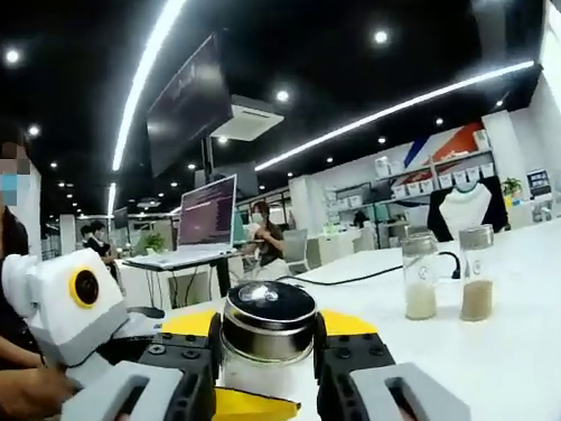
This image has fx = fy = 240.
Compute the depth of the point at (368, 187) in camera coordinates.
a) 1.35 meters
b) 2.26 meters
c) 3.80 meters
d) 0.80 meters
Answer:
c) 3.80 meters
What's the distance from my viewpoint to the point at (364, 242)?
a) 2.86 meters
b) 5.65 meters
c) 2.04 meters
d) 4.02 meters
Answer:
d) 4.02 meters
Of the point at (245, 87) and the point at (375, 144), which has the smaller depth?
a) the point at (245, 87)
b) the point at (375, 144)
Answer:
a) the point at (245, 87)
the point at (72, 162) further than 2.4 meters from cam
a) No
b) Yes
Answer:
b) Yes
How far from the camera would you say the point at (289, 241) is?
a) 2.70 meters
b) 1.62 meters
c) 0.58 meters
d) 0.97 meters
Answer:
a) 2.70 meters
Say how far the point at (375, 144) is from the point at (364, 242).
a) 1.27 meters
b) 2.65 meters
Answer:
b) 2.65 meters
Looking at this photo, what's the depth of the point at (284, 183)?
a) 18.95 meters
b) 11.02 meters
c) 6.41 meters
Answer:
c) 6.41 meters
